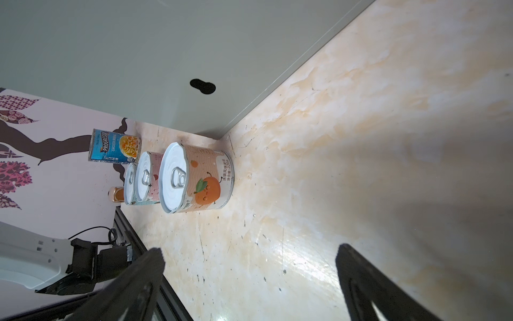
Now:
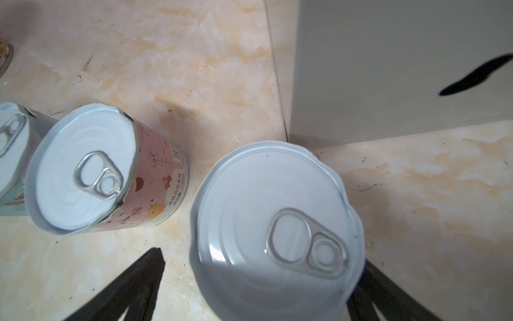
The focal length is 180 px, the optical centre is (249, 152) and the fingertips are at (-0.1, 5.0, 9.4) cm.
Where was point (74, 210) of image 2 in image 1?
[174, 200]
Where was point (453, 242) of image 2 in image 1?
[284, 158]
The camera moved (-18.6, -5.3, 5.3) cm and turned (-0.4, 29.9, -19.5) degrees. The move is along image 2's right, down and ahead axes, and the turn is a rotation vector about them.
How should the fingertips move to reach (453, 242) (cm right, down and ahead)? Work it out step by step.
Same point in image 1: (284, 158)
Lens distortion: small
Without the rotation = (284, 158) rotated by (0.4, -29.9, 19.5) degrees = (185, 152)
Parallax in x = 185 - 453 = -268 px
Pixels from centre = 185 - 249 = -64 px
Depth = (focal length · move right - pixels from centre · move ahead) / parallax = (180 · (-18.6) - (-64) · 5.3) / (-268) = (-3348 - (-339.2)) / (-268) = -3008.8 / (-268) = 11.2 cm
Right of the camera ≈ 12.7 cm
Down from the camera ≈ 5.3 cm
From the fingertips = (right, down, depth) - fingertips = (12.7, 5.3, 11.2) - (-0.1, 5.0, 9.4) = (12.8, 0.3, 1.8) cm
Would the fingertips close on that exact spot? no
